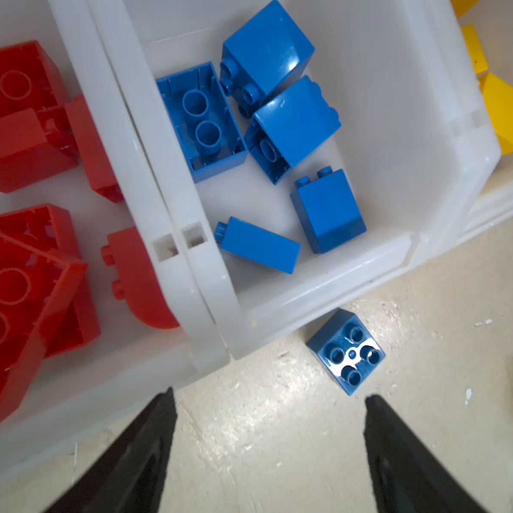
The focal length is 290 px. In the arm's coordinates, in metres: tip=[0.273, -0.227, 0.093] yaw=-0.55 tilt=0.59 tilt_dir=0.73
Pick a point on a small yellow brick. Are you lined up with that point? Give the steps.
Small yellow brick: at (471, 33)
Where the gripper would land: (243, 352)
Gap right in the image ≈ 0.153 m
Gap up in the image ≈ 0.197 m
Image right, in the arm's axes = (cos(yaw), sin(yaw)) = (cos(-0.55), sin(-0.55)) = (0.853, -0.523)
Image up, in the arm's axes = (-sin(yaw), cos(yaw)) = (0.523, 0.853)
Move = gap right * image right + gap up * image up = 0.153 * (0.853, -0.523) + 0.197 * (0.523, 0.853) = (0.234, 0.088) m
Target = tip + move = (0.273, -0.227) + (0.234, 0.088) = (0.507, -0.139) m
Length of the move = sqrt(0.234^2 + 0.088^2) = 0.250 m
Lined up (within 0.02 m)? 0.250 >= 0.02, so no
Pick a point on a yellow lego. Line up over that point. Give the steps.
Yellow lego: at (508, 105)
Where the gripper would land: (243, 352)
Gap right in the image ≈ 0.163 m
Gap up in the image ≈ 0.142 m
Image right, in the arm's axes = (cos(yaw), sin(yaw)) = (cos(-0.55), sin(-0.55)) = (0.853, -0.523)
Image up, in the arm's axes = (-sin(yaw), cos(yaw)) = (0.523, 0.853)
Move = gap right * image right + gap up * image up = 0.163 * (0.853, -0.523) + 0.142 * (0.523, 0.853) = (0.213, 0.036) m
Target = tip + move = (0.273, -0.227) + (0.213, 0.036) = (0.486, -0.191) m
Length of the move = sqrt(0.213^2 + 0.036^2) = 0.216 m
Lined up before the move (within 0.02 m)? 0.216 >= 0.02, so no
